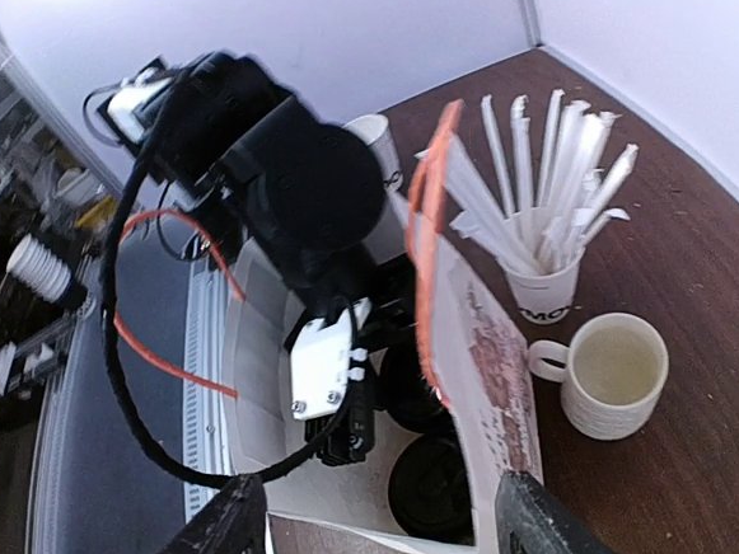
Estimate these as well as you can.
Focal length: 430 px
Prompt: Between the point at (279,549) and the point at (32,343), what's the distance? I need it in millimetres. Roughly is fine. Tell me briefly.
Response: That's roughly 869mm.

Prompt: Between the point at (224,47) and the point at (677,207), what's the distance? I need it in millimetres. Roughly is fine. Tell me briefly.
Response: That's roughly 832mm.

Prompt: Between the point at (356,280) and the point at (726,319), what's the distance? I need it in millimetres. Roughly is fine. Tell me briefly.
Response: That's roughly 413mm.

